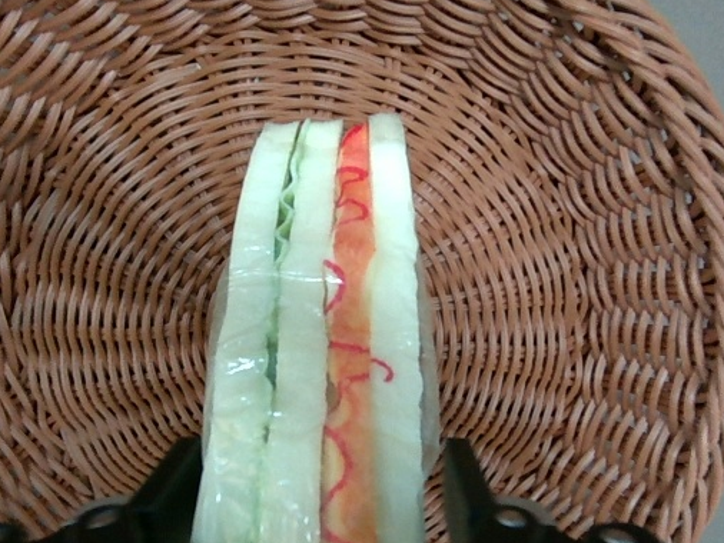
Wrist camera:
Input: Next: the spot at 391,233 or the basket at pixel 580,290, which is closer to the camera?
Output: The spot at 391,233
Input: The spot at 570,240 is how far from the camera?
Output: 20.8 cm
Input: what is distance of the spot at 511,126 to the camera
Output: 20.2 cm
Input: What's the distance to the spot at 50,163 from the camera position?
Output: 20.4 cm
